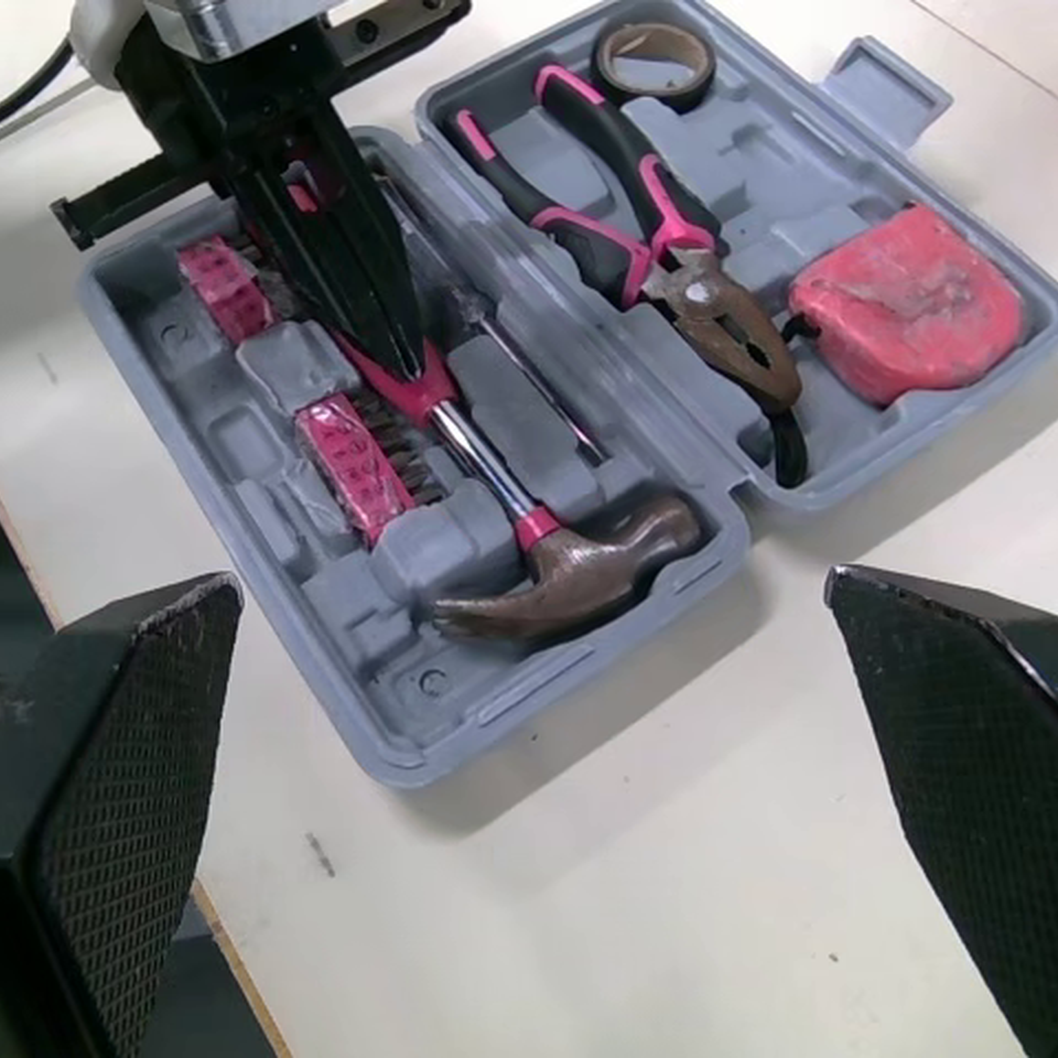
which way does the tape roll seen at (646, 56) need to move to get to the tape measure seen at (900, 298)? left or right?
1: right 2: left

1

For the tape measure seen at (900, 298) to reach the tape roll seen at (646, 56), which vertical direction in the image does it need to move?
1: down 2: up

2

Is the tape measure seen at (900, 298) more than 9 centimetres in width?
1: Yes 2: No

2

